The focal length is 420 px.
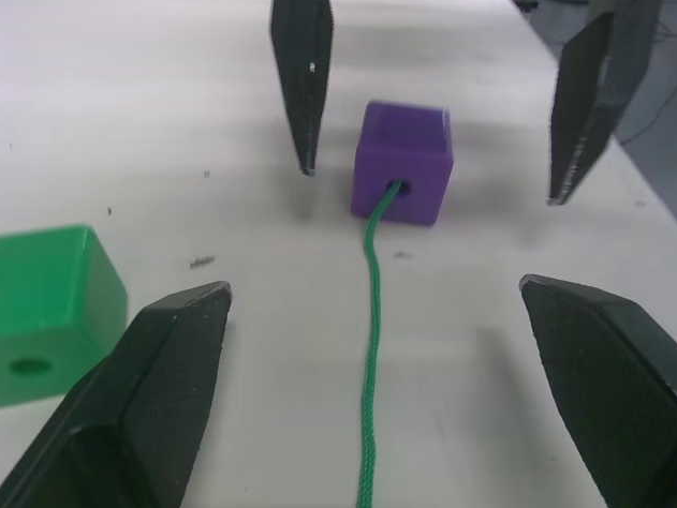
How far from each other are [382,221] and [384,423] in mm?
68

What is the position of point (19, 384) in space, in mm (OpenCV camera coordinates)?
(-70, 29, 93)

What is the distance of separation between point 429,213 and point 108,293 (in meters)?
0.10

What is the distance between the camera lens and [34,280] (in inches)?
3.50

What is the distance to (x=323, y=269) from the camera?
0.13 m

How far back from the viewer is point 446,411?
10.2 centimetres

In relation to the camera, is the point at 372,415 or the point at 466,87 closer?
the point at 372,415

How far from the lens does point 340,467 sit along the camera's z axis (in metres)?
0.09

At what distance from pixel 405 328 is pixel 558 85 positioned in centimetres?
9.1

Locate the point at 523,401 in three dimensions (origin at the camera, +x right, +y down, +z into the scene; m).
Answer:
(0.046, 0.037, 0.105)

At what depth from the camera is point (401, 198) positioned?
13.6 cm

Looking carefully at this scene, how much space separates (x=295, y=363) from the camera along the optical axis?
108mm

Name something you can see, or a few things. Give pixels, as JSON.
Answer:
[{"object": "green lace", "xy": [371, 353]}]

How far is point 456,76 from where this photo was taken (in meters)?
0.22

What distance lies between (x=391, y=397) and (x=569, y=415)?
0.04 metres

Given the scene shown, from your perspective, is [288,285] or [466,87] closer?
[288,285]

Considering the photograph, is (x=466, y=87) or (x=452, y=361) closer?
(x=452, y=361)

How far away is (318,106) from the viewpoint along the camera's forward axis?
0.414 ft
